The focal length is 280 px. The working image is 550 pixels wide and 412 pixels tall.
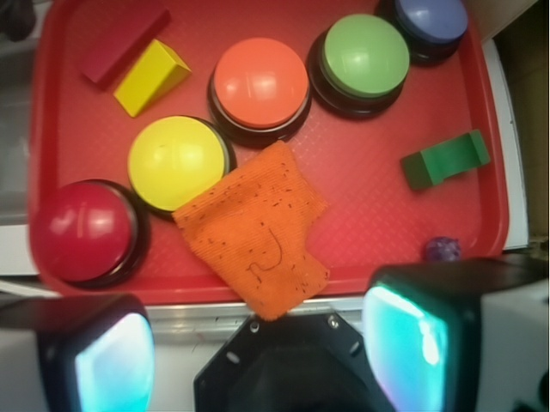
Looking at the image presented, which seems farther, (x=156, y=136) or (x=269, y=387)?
(x=156, y=136)

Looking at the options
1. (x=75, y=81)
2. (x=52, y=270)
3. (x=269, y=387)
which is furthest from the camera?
(x=75, y=81)

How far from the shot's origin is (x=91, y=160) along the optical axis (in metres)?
0.23

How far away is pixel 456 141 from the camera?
22.9cm

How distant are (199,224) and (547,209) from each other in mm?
330

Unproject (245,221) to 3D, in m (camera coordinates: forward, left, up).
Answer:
(0.202, 0.011, -0.008)

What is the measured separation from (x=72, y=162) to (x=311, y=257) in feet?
0.69

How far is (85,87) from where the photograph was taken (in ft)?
0.76

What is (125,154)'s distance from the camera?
230 millimetres

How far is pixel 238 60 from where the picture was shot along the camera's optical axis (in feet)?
0.68

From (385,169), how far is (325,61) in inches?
4.02

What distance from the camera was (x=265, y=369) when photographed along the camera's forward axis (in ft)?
0.59

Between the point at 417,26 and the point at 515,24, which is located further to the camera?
the point at 515,24

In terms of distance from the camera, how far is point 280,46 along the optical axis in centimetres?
21.1

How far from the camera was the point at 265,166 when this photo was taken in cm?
20.4

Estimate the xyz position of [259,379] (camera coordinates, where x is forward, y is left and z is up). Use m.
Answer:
(0.173, 0.001, -0.106)

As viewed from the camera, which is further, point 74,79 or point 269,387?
point 74,79

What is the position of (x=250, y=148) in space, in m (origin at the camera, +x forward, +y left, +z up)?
(0.232, 0.009, 0.051)

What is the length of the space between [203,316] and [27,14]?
33.1 centimetres

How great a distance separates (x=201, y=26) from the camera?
243 millimetres

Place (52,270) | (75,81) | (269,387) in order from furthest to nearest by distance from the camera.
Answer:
(75,81) > (52,270) > (269,387)

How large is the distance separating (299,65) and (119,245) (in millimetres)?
188

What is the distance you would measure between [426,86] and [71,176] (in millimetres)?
322
